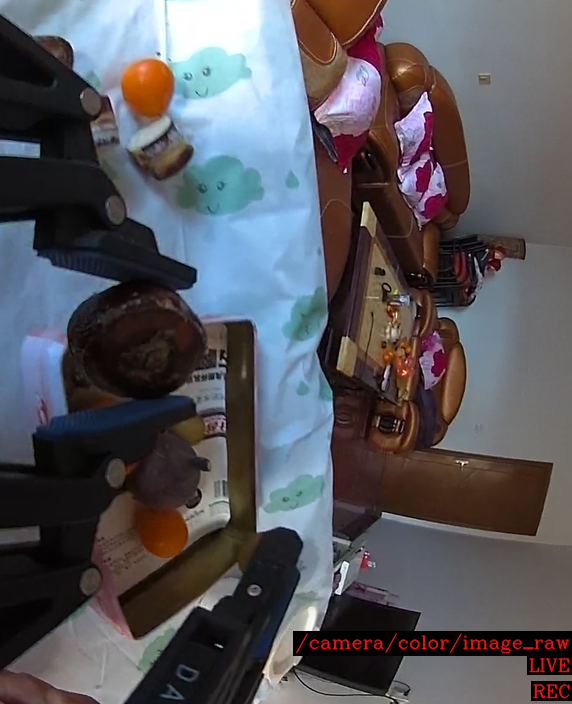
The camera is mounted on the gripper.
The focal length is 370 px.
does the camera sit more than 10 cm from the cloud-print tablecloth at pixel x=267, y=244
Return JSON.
{"answer": true}
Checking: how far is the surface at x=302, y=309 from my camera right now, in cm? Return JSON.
{"answer_cm": 28.9}
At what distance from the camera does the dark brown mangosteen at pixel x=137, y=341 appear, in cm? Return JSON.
{"answer_cm": 9.6}
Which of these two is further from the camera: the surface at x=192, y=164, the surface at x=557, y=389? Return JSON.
{"answer": "surface at x=557, y=389"}
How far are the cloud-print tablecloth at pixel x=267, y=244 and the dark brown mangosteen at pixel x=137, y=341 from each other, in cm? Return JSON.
{"answer_cm": 18.7}
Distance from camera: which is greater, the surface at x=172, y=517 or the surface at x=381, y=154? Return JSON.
{"answer": "surface at x=381, y=154"}
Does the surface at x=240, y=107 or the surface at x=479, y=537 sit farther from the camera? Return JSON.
{"answer": "surface at x=479, y=537"}
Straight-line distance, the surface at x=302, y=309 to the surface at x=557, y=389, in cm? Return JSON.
{"answer_cm": 444.3}
